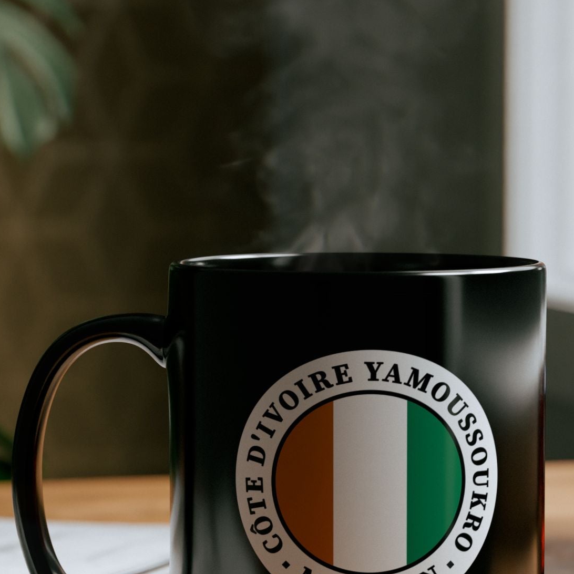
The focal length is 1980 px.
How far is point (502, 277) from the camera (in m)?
0.420
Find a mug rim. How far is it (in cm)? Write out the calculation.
Position in the image: (361, 262)
Edge pixels: (177, 262), (542, 265)
Apparent span = √((542 − 177)² + (265 − 262)²) = 365 px
Real span ≈ 8.7 cm
Distance from the camera = focal length × real span ÷ apparent span = 1980 × 8.7 ÷ 365 = 47.2 cm
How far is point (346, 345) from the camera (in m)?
0.408
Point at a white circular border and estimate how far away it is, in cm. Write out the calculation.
Position in the image: (301, 557)
Edge pixels: (269, 573), (468, 388)
Apparent span = √((468 − 269)² + (573 − 388)²) = 272 px
Real span ≈ 5.7 cm
Distance from the camera = focal length × real span ÷ apparent span = 1980 × 5.7 ÷ 272 = 41.5 cm
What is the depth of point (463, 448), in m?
0.415
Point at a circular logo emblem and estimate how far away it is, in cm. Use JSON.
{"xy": [366, 481], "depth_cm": 41.0}
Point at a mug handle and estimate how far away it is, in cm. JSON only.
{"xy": [32, 482], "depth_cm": 43.7}
